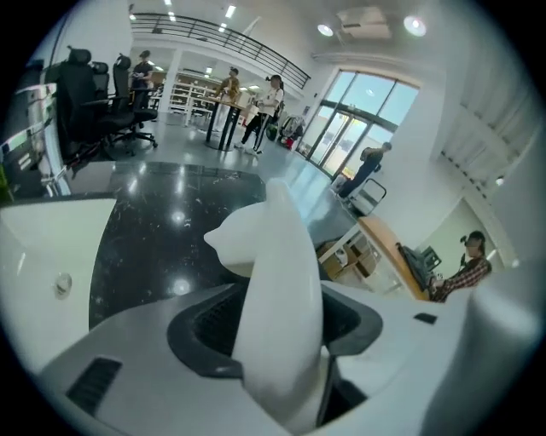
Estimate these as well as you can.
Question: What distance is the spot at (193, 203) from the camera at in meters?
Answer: 0.18

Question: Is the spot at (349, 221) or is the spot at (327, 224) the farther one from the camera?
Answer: spot at (349, 221)

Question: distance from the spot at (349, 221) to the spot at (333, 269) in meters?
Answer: 1.33

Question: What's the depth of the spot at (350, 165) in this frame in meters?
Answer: 3.83

